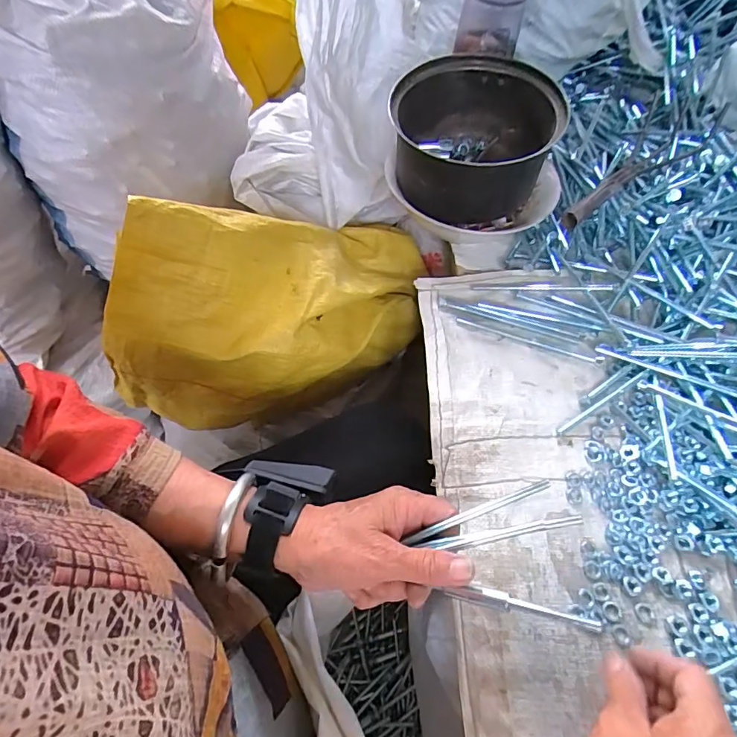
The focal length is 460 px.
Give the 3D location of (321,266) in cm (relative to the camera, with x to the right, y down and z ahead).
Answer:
(-5.1, -11.1, 50.3)

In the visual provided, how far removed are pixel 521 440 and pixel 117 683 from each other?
327 mm

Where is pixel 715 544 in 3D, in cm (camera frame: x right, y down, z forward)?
(27.9, 14.2, 37.1)

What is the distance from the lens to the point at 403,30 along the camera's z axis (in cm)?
57.8

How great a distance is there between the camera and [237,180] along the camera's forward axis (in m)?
0.55

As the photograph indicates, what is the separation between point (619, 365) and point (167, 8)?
569 mm

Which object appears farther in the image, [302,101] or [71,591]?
[302,101]

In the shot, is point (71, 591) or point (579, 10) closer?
point (71, 591)

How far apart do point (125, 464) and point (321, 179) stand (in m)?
0.42

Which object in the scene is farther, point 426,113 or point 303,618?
point 426,113

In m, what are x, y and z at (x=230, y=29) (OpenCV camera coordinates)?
(-0.233, -0.573, 0.781)

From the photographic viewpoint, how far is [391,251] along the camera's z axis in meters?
0.60

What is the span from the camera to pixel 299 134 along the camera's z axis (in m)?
0.58

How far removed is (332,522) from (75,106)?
1.495 ft

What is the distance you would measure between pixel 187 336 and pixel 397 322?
0.26 metres

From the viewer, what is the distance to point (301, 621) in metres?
0.38

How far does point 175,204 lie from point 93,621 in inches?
12.78

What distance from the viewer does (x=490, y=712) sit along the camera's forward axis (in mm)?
318

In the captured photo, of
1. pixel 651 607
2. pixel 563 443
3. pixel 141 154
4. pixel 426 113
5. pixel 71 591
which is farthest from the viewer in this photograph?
pixel 426 113

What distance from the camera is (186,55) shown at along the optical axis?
0.48 m

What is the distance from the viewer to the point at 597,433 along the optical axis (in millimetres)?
421

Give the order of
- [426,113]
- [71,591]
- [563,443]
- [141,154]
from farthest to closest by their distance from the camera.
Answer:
[426,113] → [141,154] → [563,443] → [71,591]

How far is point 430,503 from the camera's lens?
1.082ft
